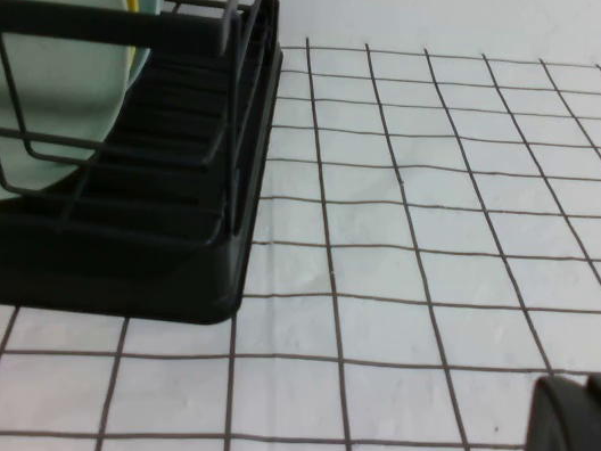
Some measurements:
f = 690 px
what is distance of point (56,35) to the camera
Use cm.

24.9 centimeters.

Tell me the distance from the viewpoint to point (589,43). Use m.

0.622 meters.

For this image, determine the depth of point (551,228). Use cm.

43.7 centimeters.

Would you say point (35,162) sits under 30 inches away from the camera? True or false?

True.

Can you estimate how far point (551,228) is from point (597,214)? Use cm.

4.1 centimeters.

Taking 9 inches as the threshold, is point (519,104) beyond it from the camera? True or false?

True.

